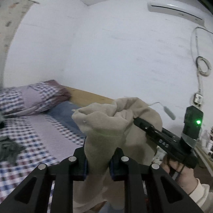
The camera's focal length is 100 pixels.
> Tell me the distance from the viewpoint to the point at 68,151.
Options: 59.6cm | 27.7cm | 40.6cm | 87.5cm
59.6cm
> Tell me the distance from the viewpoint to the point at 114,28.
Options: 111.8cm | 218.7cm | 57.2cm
111.8cm
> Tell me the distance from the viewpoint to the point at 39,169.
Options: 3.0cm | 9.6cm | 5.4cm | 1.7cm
5.4cm
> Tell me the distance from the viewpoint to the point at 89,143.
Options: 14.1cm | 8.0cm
8.0cm
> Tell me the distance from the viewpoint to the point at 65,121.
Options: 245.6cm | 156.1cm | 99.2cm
99.2cm
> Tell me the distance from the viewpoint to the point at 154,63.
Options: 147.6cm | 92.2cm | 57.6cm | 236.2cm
92.2cm
